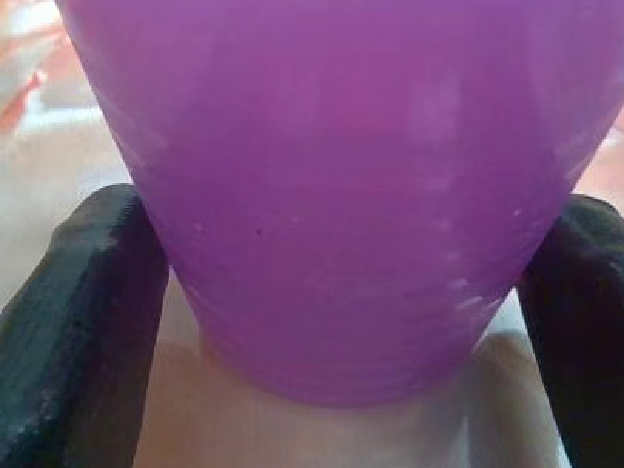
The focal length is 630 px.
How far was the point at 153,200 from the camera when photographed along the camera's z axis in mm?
73

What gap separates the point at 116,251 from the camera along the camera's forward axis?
75mm

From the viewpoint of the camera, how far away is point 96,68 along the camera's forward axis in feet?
0.20

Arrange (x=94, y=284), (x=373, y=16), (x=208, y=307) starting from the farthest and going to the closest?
(x=208, y=307) > (x=94, y=284) > (x=373, y=16)

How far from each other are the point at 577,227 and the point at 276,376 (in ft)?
0.17

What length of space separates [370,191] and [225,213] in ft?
0.05

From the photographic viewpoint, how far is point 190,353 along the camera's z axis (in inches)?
4.33

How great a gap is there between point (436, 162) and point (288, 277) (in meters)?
0.02

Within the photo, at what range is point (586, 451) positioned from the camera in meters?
0.08

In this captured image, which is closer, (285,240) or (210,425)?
(285,240)

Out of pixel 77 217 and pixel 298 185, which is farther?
pixel 77 217

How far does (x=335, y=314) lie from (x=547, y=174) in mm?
29

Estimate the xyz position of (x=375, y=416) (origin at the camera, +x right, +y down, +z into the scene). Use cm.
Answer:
(1.0, 2.9, 10.3)

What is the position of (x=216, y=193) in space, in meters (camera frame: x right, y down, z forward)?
(-0.010, -0.004, 0.062)

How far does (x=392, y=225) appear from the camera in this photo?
61 mm

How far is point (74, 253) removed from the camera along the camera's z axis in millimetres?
73

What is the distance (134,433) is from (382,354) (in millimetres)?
35

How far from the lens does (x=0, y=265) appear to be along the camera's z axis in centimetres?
12.8

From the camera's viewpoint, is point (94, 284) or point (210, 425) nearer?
point (94, 284)

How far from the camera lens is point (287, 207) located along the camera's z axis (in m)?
0.06

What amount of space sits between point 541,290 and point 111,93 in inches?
2.46

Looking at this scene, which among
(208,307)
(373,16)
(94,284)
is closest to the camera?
(373,16)

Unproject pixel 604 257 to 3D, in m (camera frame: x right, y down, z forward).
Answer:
(0.034, 0.003, 0.073)
